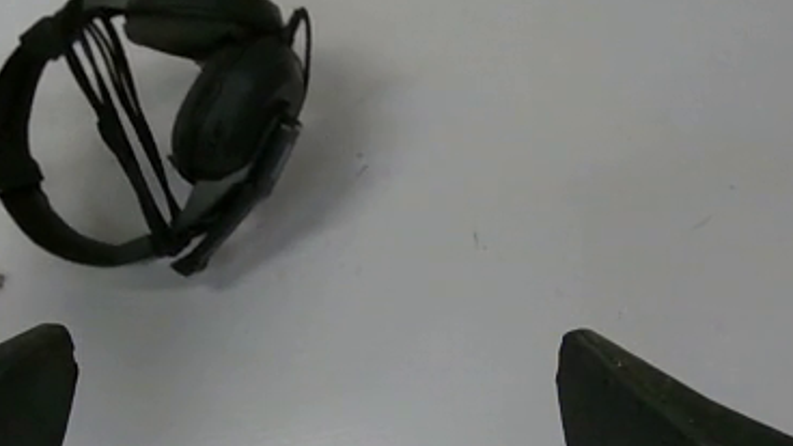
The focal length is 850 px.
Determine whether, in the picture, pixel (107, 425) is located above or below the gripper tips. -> Pixel (107, 425) appears below the gripper tips in the picture.
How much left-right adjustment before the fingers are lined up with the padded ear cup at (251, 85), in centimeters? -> Maybe 4 cm to the left.
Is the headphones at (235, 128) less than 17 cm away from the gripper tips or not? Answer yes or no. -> No
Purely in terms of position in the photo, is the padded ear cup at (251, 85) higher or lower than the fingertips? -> In the photo, the padded ear cup at (251, 85) appears higher than the fingertips.
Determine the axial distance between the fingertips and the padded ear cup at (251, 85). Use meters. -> 0.26 m forward.
